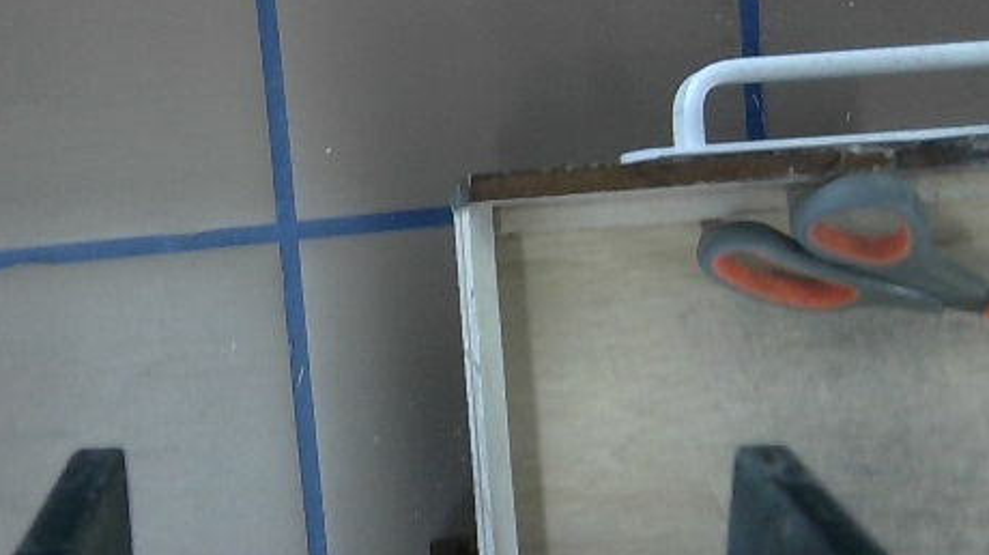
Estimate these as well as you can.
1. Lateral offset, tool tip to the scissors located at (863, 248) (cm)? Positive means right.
+16.1
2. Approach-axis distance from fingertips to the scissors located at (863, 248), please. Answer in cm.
19.7
